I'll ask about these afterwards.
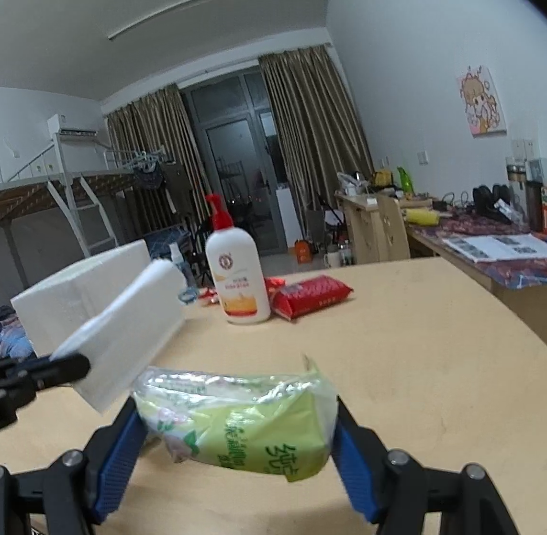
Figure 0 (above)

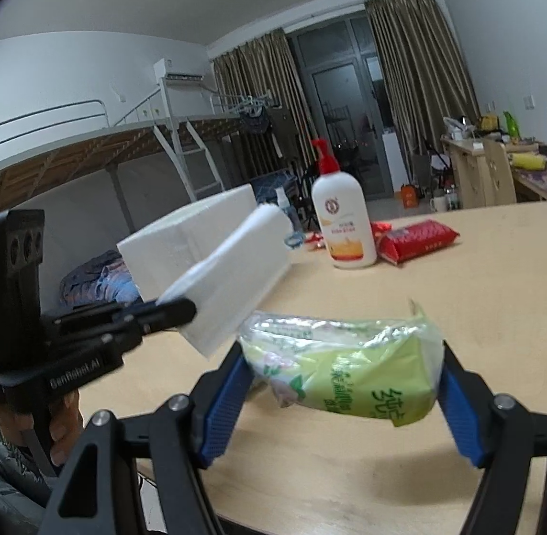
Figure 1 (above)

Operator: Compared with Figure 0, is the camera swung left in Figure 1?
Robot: yes
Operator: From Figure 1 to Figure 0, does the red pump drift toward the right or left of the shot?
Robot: left
